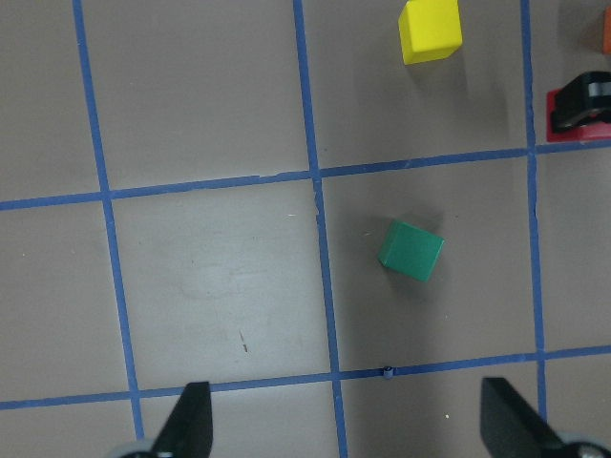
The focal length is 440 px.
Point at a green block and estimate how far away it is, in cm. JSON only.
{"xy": [410, 250], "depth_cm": 45.2}
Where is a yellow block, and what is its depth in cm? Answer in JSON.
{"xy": [430, 23], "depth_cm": 43.0}
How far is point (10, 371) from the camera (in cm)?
52.3
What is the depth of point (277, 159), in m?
0.494
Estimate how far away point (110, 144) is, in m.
0.494
